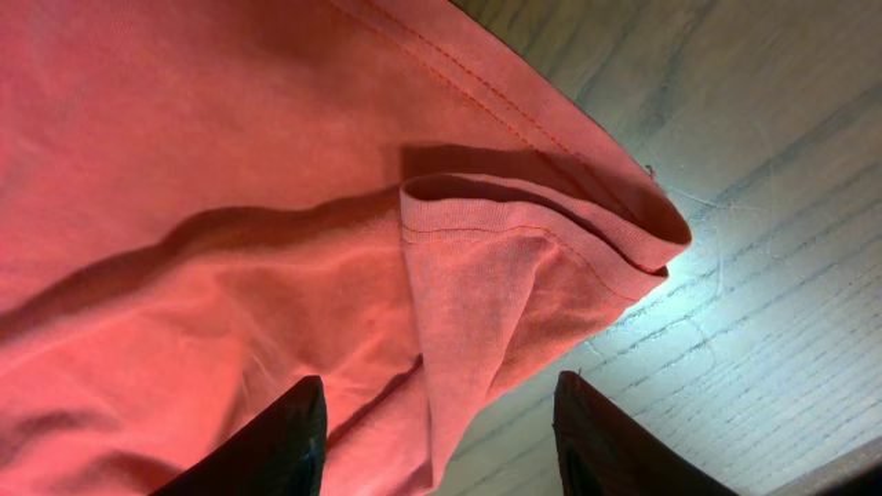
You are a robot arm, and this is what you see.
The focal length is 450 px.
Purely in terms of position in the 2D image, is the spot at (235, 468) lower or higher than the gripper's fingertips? The spot at (235, 468) is lower in the 2D image.
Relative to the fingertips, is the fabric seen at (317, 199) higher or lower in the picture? In the picture, the fabric seen at (317, 199) appears higher than the fingertips.
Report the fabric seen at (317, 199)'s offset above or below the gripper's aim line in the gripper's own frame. The up/down offset of the fabric seen at (317, 199) from the tool axis, in the gripper's frame, is 0.020m up.
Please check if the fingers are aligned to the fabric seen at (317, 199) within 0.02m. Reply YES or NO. NO
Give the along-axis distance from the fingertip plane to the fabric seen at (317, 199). In the pointing direction, the distance still to close between the jaws and the fabric seen at (317, 199) is 0.079m.
